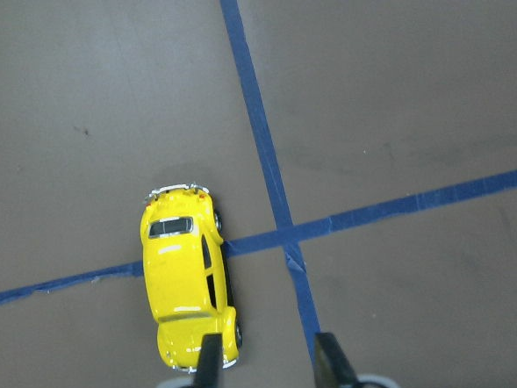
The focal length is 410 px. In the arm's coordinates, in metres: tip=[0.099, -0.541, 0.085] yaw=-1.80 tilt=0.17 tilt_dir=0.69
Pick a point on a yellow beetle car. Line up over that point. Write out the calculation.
Yellow beetle car: at (184, 262)
Going straight down, the gripper lands at: (278, 302)
Gap right in the picture ≈ -0.051 m
Gap up in the picture ≈ 0.029 m
Picture right, in the arm's axes = (cos(yaw), sin(yaw)) = (cos(-1.80), sin(-1.80)) = (-0.227, -0.974)
Picture up, in the arm's axes = (-sin(yaw), cos(yaw)) = (0.974, -0.227)
Move = gap right * picture right + gap up * picture up = -0.051 * (-0.227, -0.974) + 0.029 * (0.974, -0.227) = (0.040, 0.043) m
Goal = tip + move = (0.099, -0.541) + (0.040, 0.043) = (0.139, -0.498) m
Distance to move = sqrt(0.040^2 + 0.043^2) = 0.059 m
Already lined up (within 0.02 m)? 0.059 >= 0.02, so no
